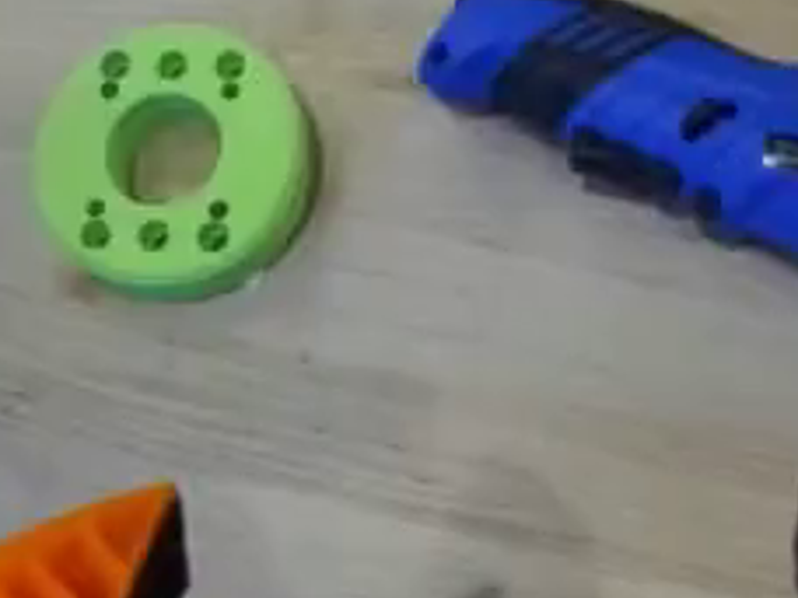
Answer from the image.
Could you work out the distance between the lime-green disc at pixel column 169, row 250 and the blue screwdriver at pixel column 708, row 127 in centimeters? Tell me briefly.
approx 16.7 cm
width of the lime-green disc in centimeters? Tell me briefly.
About 9.0 cm, judging by the image.
